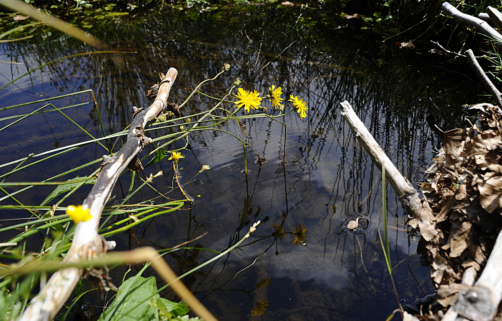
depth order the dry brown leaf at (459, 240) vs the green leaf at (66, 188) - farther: The green leaf
